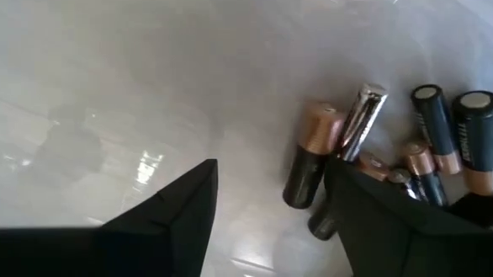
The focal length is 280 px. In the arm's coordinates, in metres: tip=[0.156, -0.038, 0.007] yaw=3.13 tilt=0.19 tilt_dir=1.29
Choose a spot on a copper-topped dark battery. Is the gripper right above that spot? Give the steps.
Copper-topped dark battery: at (304, 169)
Spot straight below the gripper: (274, 149)
Offset right in the picture ≈ 0.012 m
Offset up in the picture ≈ -0.002 m
Picture right, in the arm's axes = (cos(yaw), sin(yaw)) = (cos(3.13), sin(3.13)) = (-1.000, 0.012)
Picture up, in the arm's axes = (-sin(yaw), cos(yaw)) = (-0.012, -1.000)
Move = offset right * picture right + offset up * picture up = 0.012 * (-1.000, 0.012) + (-0.002) * (-0.012, -1.000) = (-0.012, 0.002) m
Goal = tip + move = (0.156, -0.038) + (-0.012, 0.002) = (0.144, -0.036) m
Length of the move = sqrt((-0.012)^2 + 0.002^2) = 0.012 m
Lined up (within 0.02 m)? 0.012 < 0.02, so yes
